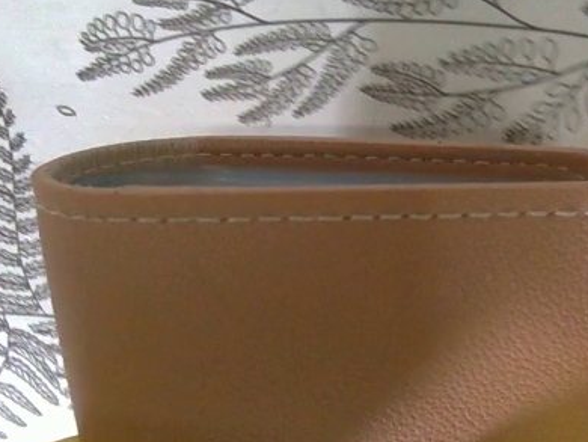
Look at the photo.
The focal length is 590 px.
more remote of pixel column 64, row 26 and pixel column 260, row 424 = pixel column 64, row 26
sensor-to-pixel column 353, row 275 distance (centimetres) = 6
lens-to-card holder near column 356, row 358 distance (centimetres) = 6
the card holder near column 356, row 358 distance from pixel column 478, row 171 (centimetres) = 3
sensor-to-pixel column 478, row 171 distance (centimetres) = 8
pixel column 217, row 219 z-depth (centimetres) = 6
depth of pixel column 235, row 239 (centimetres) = 6
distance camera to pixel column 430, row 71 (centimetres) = 9
